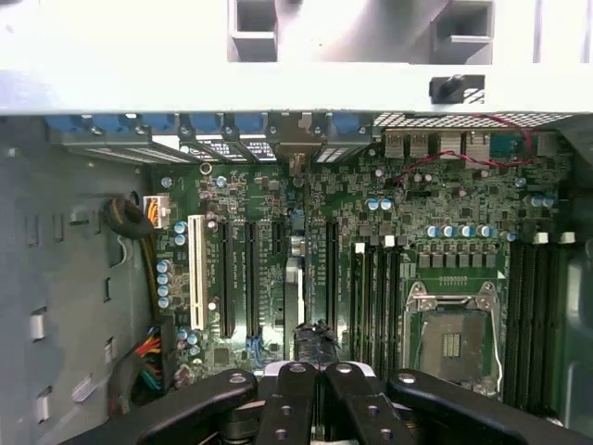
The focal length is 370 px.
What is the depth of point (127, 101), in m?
0.13
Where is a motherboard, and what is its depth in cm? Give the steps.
Position in the image: (396, 268)
Edges: (158, 259), (542, 265)
Apparent span = sqrt((542 - 158)**2 + (265 - 259)**2) = 384 px
Real span ~ 29.8 cm
Distance from the camera = focal length * real span / apparent span = 370 * 29.8 / 384 = 28.7 cm
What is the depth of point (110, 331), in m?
0.23
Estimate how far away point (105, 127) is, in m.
0.16
